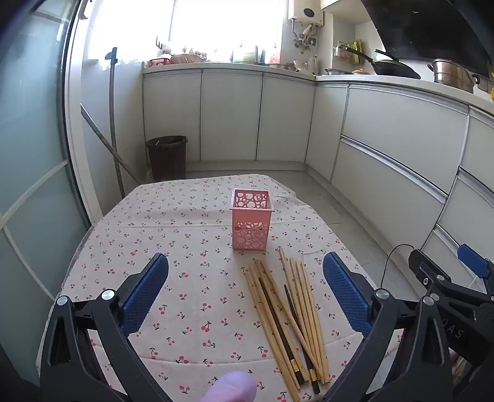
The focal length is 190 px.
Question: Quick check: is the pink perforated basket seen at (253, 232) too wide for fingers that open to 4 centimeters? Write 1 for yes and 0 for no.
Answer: 1

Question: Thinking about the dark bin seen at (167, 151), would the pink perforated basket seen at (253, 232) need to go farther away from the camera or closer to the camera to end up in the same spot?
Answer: Farther.

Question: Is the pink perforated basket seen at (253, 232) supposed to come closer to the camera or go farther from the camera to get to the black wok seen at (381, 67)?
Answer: Farther.

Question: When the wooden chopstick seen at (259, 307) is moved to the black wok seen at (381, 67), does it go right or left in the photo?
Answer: Right.

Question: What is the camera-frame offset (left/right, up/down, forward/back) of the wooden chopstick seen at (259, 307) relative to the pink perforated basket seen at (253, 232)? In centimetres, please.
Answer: 0.9 centimeters right, 10.9 centimeters down and 8.9 centimeters back.

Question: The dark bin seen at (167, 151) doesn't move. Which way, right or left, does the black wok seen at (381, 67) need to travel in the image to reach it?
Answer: Left.

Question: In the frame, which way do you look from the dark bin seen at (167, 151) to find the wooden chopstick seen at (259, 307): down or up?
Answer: Down.

